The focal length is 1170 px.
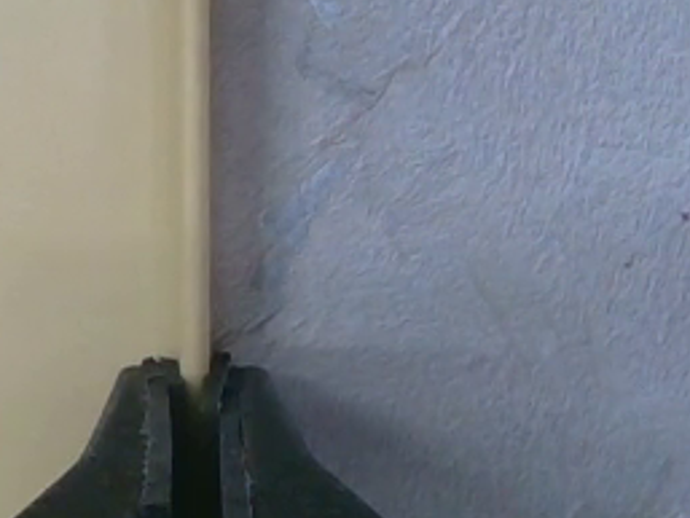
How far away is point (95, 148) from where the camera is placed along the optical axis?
0.15 metres

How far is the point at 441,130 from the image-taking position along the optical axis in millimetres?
147

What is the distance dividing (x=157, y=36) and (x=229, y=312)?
3.7 cm

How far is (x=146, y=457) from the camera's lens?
105mm

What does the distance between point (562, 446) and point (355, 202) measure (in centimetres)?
4.0

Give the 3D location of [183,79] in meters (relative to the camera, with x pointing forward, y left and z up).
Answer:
(0.144, 0.020, 0.023)

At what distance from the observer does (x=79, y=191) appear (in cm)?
15.1

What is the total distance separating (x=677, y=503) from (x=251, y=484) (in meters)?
0.07

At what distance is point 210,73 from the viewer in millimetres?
147

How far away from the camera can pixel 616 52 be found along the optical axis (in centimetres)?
14.4

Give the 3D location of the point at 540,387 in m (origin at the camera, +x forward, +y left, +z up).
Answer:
(0.153, -0.024, -0.016)

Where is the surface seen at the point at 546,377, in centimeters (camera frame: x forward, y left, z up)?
(15.2, -2.5, -1.5)

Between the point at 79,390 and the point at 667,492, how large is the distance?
77mm

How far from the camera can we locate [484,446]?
15.5 centimetres

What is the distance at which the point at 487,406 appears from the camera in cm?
15.3

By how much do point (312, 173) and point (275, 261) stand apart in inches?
0.50

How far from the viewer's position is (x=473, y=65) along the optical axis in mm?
146

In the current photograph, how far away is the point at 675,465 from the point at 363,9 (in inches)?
2.72
